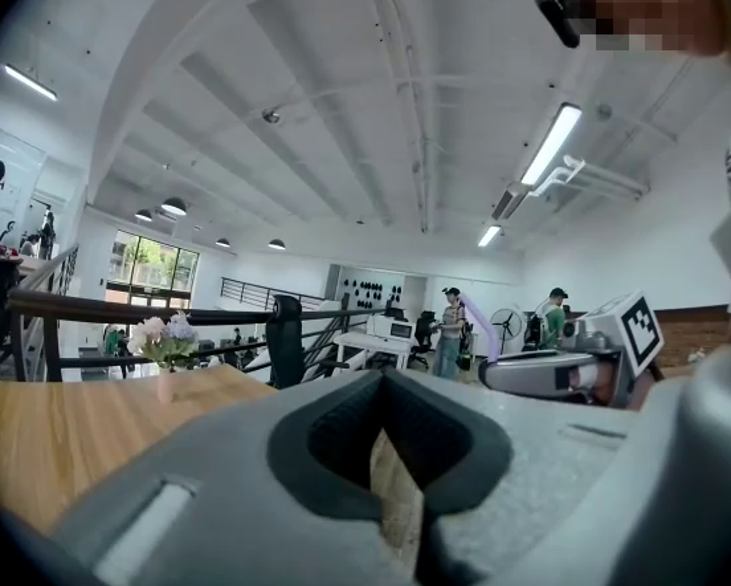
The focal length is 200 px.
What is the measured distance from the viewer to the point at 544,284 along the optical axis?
3.66 metres

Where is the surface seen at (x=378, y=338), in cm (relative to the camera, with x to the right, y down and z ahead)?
(16.0, 59.8, 258.7)

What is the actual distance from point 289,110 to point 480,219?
454.2 centimetres

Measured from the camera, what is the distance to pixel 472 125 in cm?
181.6

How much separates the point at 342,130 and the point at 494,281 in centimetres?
529.8

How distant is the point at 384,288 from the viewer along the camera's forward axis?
6086mm

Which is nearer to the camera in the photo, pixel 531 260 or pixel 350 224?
pixel 531 260

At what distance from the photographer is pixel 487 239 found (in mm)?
3906

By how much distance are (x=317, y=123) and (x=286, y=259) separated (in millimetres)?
4917

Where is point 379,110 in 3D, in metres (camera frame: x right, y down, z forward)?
(0.146, -2.486, 2.107)

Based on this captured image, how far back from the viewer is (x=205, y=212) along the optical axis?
233.18 inches

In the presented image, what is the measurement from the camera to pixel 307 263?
661.8cm

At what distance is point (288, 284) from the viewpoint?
22.187ft

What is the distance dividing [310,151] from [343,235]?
3127 mm

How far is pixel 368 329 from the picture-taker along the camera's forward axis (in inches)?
105.01

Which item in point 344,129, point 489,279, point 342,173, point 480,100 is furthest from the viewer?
point 489,279

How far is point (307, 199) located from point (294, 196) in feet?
1.32

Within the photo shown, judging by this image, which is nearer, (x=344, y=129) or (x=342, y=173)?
(x=344, y=129)

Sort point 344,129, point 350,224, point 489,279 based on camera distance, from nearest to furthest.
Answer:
point 344,129
point 489,279
point 350,224

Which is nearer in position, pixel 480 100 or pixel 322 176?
pixel 480 100

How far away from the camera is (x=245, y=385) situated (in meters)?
0.85

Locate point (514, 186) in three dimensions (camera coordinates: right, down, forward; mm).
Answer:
(1968, -1397, 2020)

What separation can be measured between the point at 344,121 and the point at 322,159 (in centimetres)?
129.7
